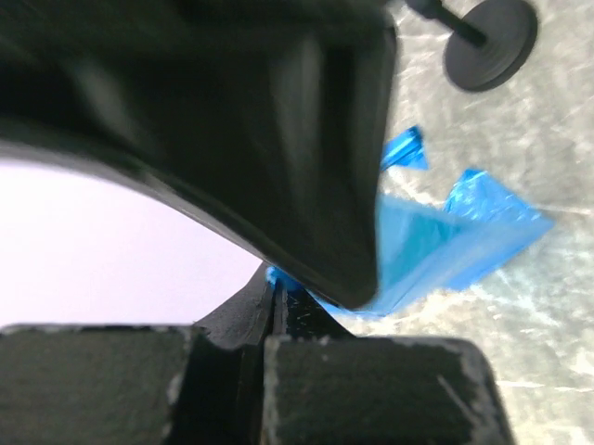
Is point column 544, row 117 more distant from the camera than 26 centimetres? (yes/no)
yes
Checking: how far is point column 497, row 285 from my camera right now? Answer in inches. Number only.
16
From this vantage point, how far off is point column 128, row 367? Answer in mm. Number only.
32
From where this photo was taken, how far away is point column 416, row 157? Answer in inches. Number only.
20
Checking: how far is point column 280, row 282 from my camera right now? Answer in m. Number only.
0.11
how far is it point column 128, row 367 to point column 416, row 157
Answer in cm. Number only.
53
